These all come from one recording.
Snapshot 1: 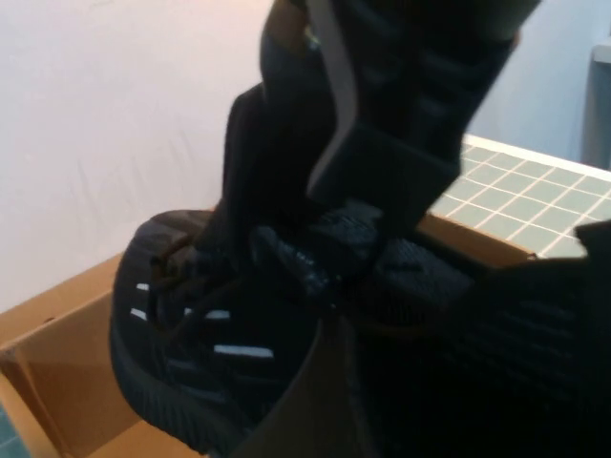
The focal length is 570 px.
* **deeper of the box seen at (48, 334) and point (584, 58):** Point (584, 58)
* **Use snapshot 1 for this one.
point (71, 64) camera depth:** 19.8 inches
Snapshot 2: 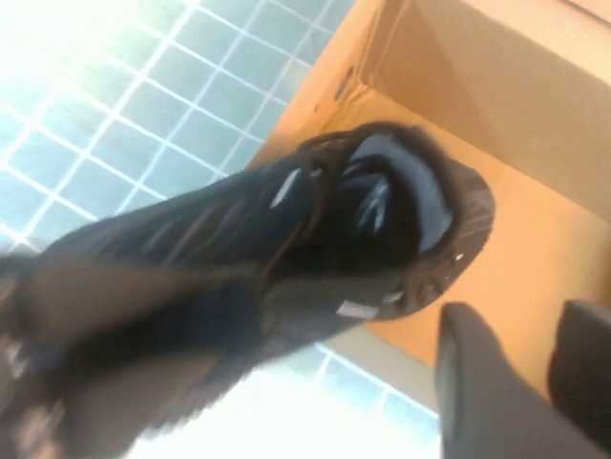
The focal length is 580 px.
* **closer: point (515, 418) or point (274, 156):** Point (515, 418)
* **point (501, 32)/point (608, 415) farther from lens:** Point (501, 32)
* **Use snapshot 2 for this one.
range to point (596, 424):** 4.2 inches
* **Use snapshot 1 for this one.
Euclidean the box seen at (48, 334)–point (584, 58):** 42.3 inches
